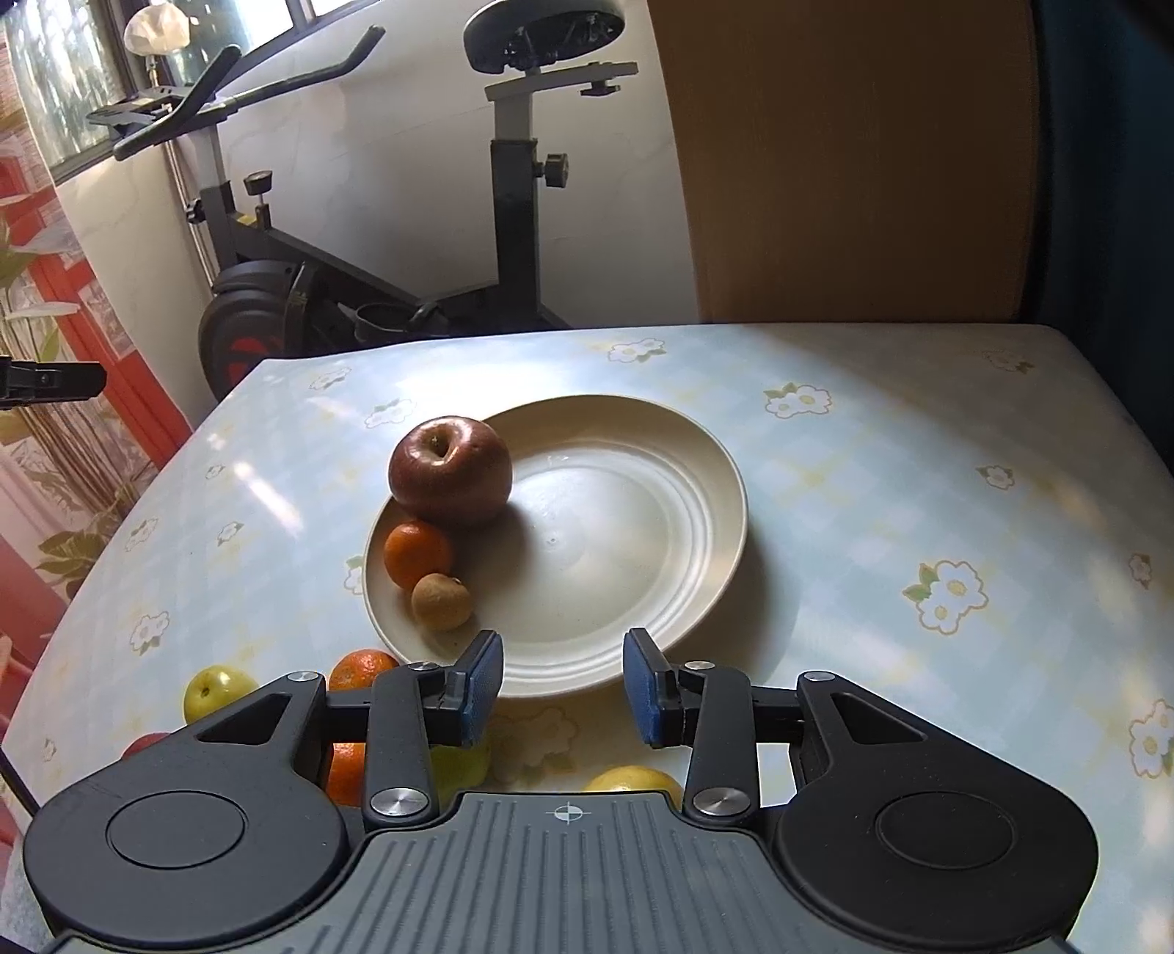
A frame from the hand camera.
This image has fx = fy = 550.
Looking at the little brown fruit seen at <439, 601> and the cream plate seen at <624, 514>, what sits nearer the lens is the little brown fruit.
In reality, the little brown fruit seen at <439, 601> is 0.030 m wide.
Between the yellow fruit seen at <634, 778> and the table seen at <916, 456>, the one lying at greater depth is the table.
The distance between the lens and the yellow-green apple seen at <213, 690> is 0.219 m.
